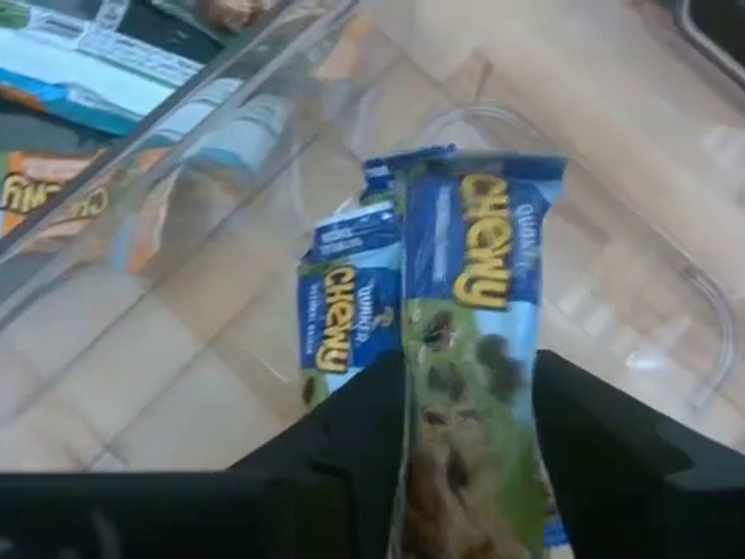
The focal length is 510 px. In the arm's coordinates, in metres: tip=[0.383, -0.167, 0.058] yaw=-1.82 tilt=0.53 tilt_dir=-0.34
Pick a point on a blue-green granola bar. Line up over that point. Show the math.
Blue-green granola bar: pixel (469, 250)
Where the gripper would land: (469, 369)
Offset right in the picture ≈ -0.003 m
Offset up in the picture ≈ 0.022 m
Picture right, in the arm's axes = (cos(yaw), sin(yaw)) = (cos(-1.82), sin(-1.82)) = (-0.247, -0.969)
Picture up, in the arm's axes = (-sin(yaw), cos(yaw)) = (0.969, -0.247)
Move = offset right * picture right + offset up * picture up = -0.003 * (-0.247, -0.969) + 0.022 * (0.969, -0.247) = (0.022, -0.003) m
Target = tip + move = (0.383, -0.167) + (0.022, -0.003) = (0.405, -0.170) m
Distance to move = sqrt(0.022^2 + (-0.003)^2) = 0.022 m
Lined up already (within 0.02 m)? 0.022 >= 0.02, so no
